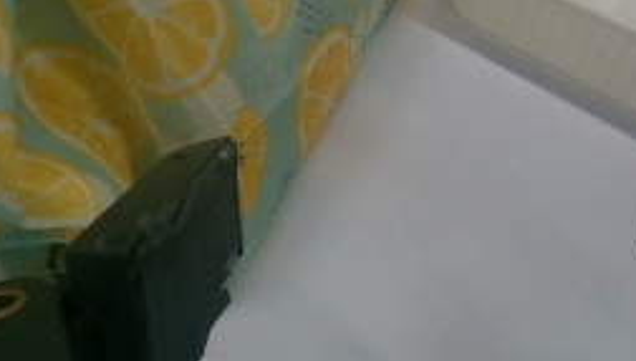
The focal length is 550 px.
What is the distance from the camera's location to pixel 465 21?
0.860 feet

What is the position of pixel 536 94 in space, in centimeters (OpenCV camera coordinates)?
(9.7, -3.8, 23.2)

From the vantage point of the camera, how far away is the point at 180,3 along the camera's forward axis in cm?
14.8

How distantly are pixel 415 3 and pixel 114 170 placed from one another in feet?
0.601

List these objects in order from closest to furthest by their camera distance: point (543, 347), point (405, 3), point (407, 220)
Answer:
point (543, 347) < point (407, 220) < point (405, 3)

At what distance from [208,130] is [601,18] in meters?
0.161

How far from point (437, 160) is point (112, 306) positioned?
6.34 inches

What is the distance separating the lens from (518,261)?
18.5cm

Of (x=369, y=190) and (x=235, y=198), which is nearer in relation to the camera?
(x=235, y=198)

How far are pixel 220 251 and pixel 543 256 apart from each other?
135 millimetres

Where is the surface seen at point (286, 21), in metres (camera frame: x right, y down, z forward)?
(-0.009, -0.048, 0.166)

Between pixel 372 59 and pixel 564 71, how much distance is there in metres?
0.088

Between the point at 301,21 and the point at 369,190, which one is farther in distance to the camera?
the point at 369,190

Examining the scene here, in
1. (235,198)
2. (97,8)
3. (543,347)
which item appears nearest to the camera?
(235,198)

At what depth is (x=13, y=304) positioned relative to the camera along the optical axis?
0.228ft

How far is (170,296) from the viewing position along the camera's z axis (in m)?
0.076

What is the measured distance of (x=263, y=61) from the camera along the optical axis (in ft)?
0.529

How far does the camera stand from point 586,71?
0.734ft

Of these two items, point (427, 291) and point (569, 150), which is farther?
point (569, 150)

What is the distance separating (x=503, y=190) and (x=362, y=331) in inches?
3.03

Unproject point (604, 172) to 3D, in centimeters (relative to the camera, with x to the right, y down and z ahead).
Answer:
(11.4, -0.3, 20.6)

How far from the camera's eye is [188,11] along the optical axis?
0.149 metres

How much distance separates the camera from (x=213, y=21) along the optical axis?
0.152m
